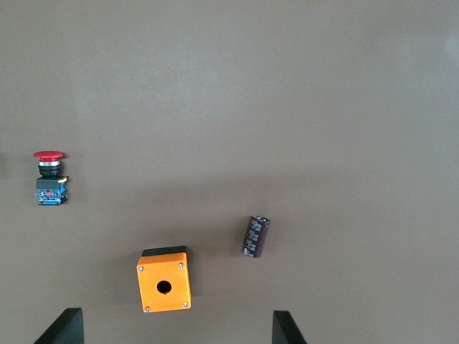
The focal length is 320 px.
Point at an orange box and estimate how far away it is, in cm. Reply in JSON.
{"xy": [162, 266], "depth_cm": 46.9}
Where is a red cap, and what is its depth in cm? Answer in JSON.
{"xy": [48, 156], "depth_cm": 45.6}
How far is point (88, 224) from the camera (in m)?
0.51
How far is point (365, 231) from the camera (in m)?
0.53
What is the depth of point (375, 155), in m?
0.50
